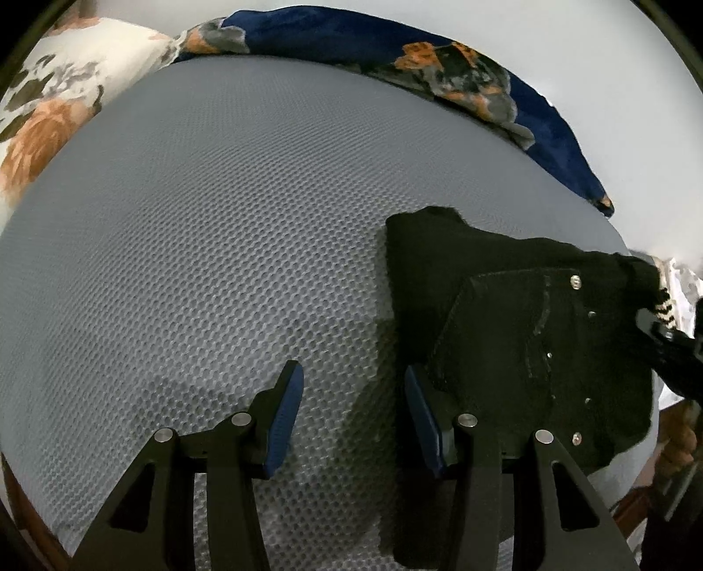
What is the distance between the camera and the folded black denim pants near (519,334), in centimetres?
14

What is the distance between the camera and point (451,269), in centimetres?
15

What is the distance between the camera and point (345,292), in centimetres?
17

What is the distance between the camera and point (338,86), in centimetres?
29

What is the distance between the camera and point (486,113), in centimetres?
34

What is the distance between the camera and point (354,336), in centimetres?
16

